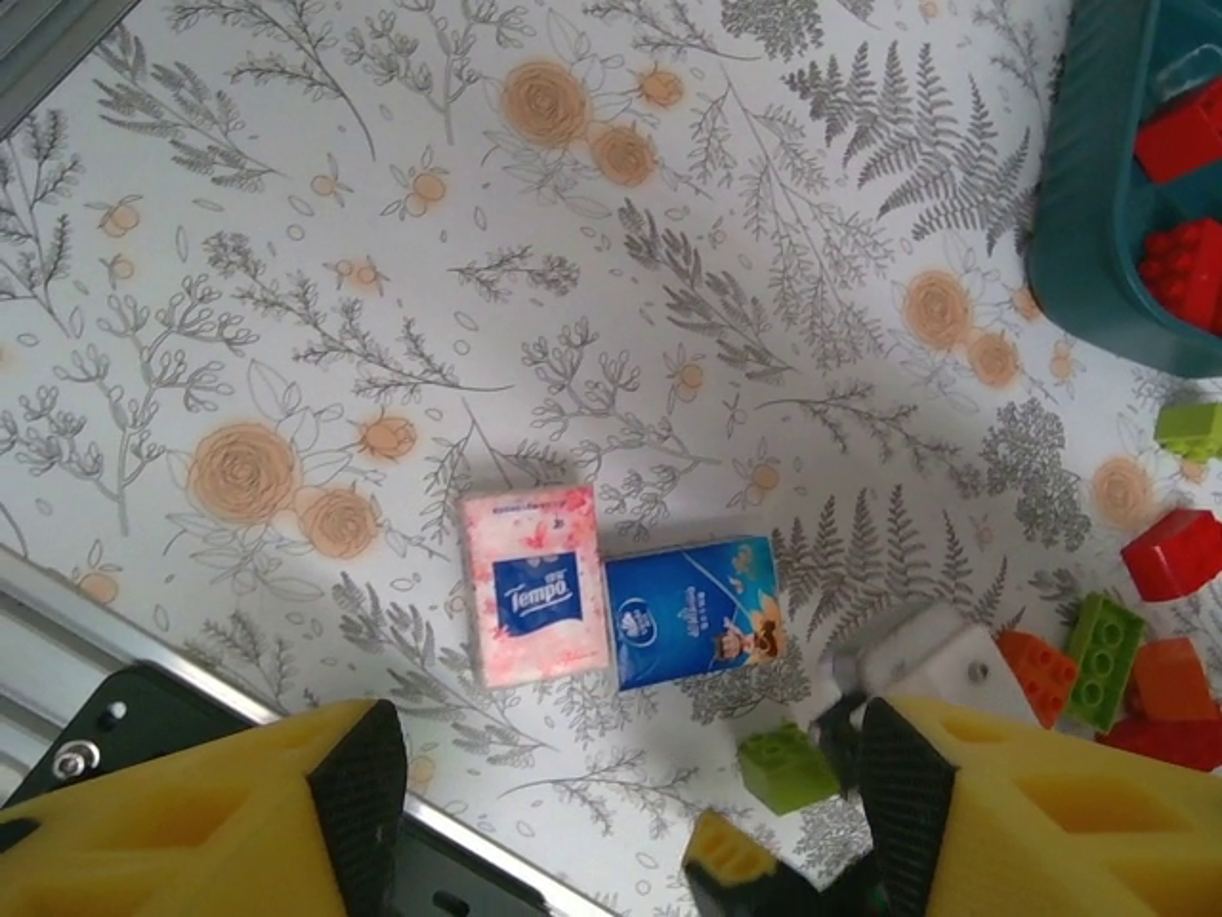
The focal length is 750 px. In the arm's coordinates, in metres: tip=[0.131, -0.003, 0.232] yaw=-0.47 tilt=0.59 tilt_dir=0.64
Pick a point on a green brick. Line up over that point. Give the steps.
Green brick: at (787, 772)
Spot straight below the gripper: (480, 586)
Offset right in the picture: about 0.125 m
Offset up in the picture: about -0.081 m
Picture right, in the arm's axes = (cos(yaw), sin(yaw)) = (cos(-0.47), sin(-0.47)) = (0.892, -0.453)
Picture up, in the arm's axes = (-sin(yaw), cos(yaw)) = (0.453, 0.892)
Move = offset right * picture right + offset up * picture up = 0.125 * (0.892, -0.453) + (-0.081) * (0.453, 0.892) = (0.075, -0.129) m
Goal = tip + move = (0.131, -0.003) + (0.075, -0.129) = (0.206, -0.132) m
Length of the move = sqrt(0.075^2 + (-0.129)^2) = 0.149 m
Lined up before the move (within 0.02 m)? 0.149 >= 0.02, so no
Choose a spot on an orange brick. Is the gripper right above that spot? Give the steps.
Orange brick: at (1169, 673)
Spot straight below the gripper: (480, 586)
Offset right in the picture: about 0.346 m
Offset up in the picture: about -0.059 m
Picture right, in the arm's axes = (cos(yaw), sin(yaw)) = (cos(-0.47), sin(-0.47)) = (0.892, -0.453)
Picture up, in the arm's axes = (-sin(yaw), cos(yaw)) = (0.453, 0.892)
Move = offset right * picture right + offset up * picture up = 0.346 * (0.892, -0.453) + (-0.059) * (0.453, 0.892) = (0.282, -0.209) m
Goal = tip + move = (0.131, -0.003) + (0.282, -0.209) = (0.413, -0.212) m
Length of the move = sqrt(0.282^2 + (-0.209)^2) = 0.351 m
Lined up (within 0.02 m)? 0.351 >= 0.02, so no
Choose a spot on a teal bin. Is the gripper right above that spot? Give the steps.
Teal bin: at (1135, 52)
Spot straight below the gripper: (480, 586)
Offset right in the picture: about 0.290 m
Offset up in the picture: about 0.233 m
Picture right, in the arm's axes = (cos(yaw), sin(yaw)) = (cos(-0.47), sin(-0.47)) = (0.892, -0.453)
Picture up, in the arm's axes = (-sin(yaw), cos(yaw)) = (0.453, 0.892)
Move = offset right * picture right + offset up * picture up = 0.290 * (0.892, -0.453) + 0.233 * (0.453, 0.892) = (0.364, 0.076) m
Goal = tip + move = (0.131, -0.003) + (0.364, 0.076) = (0.495, 0.073) m
Length of the move = sqrt(0.364^2 + 0.076^2) = 0.372 m
Lined up (within 0.02 m)? 0.372 >= 0.02, so no
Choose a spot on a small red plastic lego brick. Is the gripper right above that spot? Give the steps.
Small red plastic lego brick: at (1173, 558)
Spot straight below the gripper: (480, 586)
Offset right in the picture: about 0.355 m
Offset up in the picture: about 0.000 m
Picture right, in the arm's axes = (cos(yaw), sin(yaw)) = (cos(-0.47), sin(-0.47)) = (0.892, -0.453)
Picture up, in the arm's axes = (-sin(yaw), cos(yaw)) = (0.453, 0.892)
Move = offset right * picture right + offset up * picture up = 0.355 * (0.892, -0.453) + 0.000 * (0.453, 0.892) = (0.317, -0.161) m
Goal = tip + move = (0.131, -0.003) + (0.317, -0.161) = (0.448, -0.164) m
Length of the move = sqrt(0.317^2 + (-0.161)^2) = 0.356 m
Lined up (within 0.02 m)? 0.356 >= 0.02, so no
